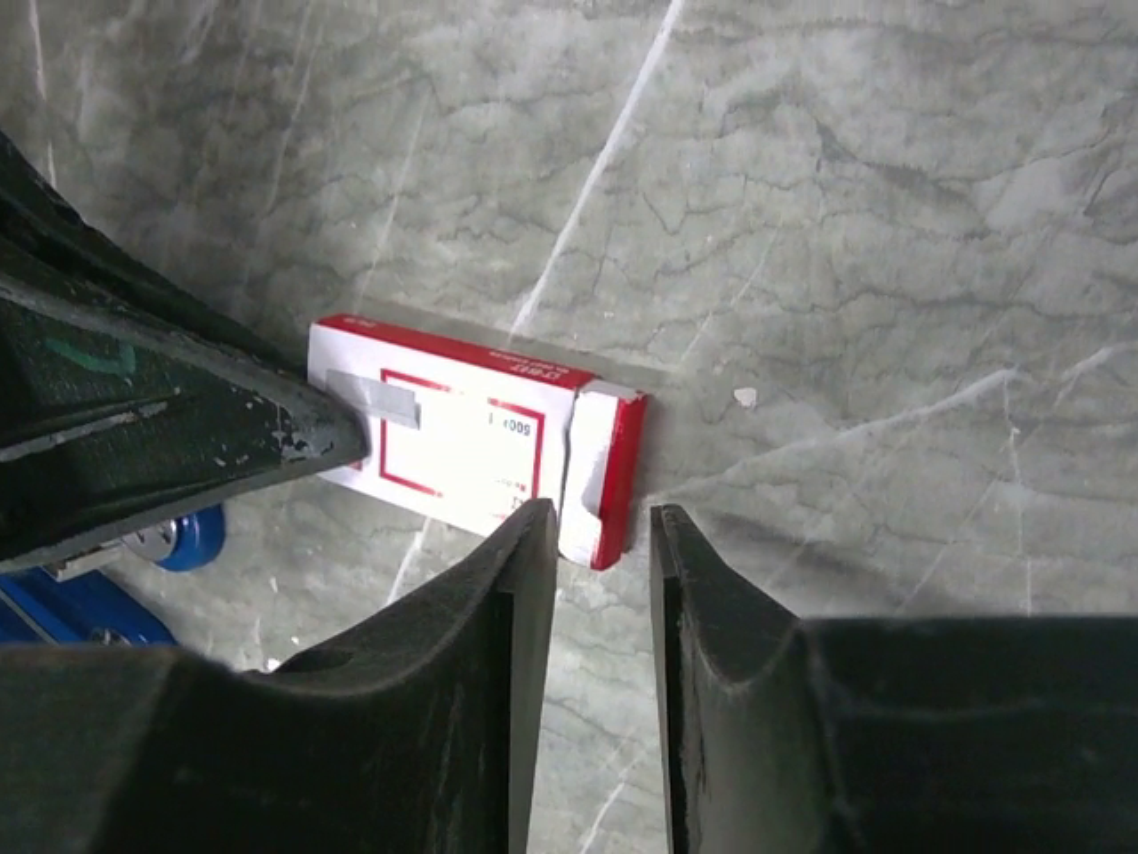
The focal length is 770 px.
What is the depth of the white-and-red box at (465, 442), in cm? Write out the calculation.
Physical size ≈ 4.1 cm
Edges: (443, 519), (493, 349)
Apparent size = √((493 - 443)² + (519 - 349)²) = 177 px
Depth = focal length × physical size / apparent size = 770 × 4.1 / 177 = 17.8 cm
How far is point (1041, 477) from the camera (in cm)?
13.1
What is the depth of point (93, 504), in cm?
16.8
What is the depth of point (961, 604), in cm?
14.2
